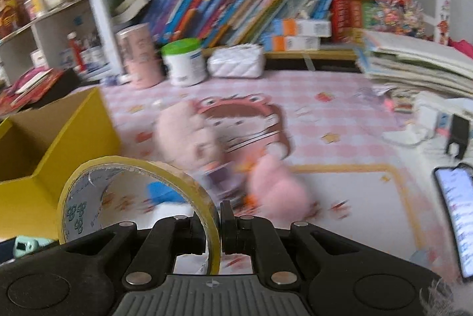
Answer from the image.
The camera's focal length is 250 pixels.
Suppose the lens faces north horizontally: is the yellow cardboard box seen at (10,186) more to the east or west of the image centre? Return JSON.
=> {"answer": "west"}
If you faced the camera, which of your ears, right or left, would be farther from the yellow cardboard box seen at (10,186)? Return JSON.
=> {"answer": "left"}
